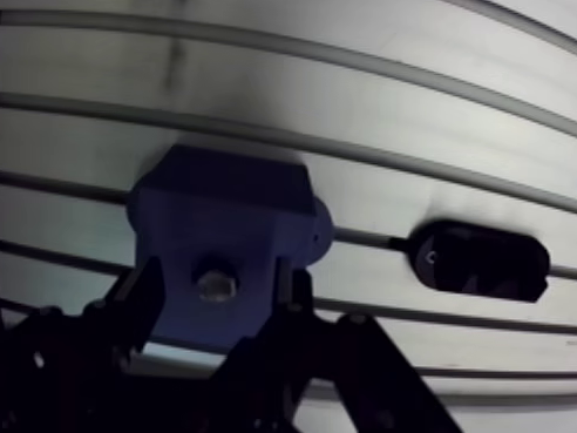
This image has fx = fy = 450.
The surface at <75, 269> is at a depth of 27 centimeters.
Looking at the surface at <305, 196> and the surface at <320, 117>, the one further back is the surface at <320, 117>.
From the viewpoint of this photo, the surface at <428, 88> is 23 centimeters away.
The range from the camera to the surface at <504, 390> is 33 centimeters.
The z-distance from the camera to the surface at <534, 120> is 24 centimeters.
